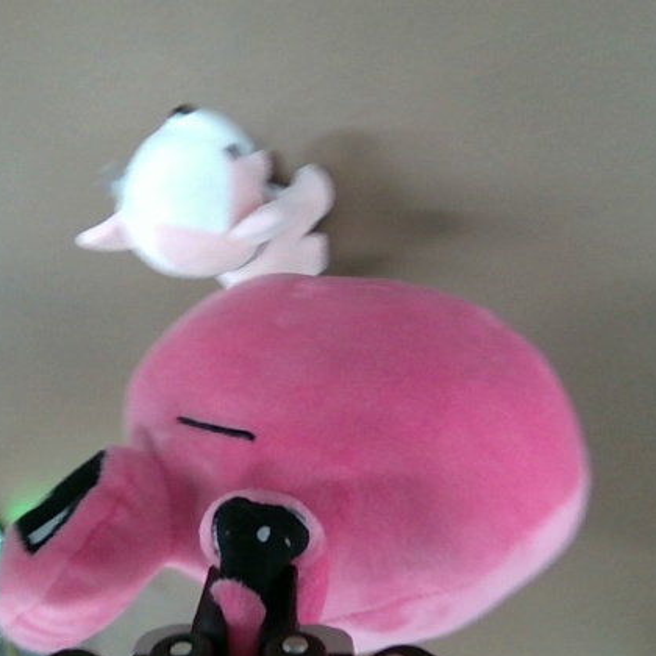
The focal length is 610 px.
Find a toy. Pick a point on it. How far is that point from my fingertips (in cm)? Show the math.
Where the fingertips would meet: at (253, 597), depth ≈ 16.4 cm
Toy: at (200, 210), depth ≈ 39.7 cm
Forward = object depth - fingertip depth = 39.7 - 16.4 = 23.3 cm
Right of the fingertips ≈ -5.0 cm
Down from the fingertips ≈ -17.0 cm
Distance = sqrt(forward^2 + right^2 + down^2) = sqrt(23.3^2 + (-5.0)^2 + (-17.0)^2) = 29.3 cm
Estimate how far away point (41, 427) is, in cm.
82.4
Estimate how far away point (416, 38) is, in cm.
43.9
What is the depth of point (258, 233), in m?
0.400
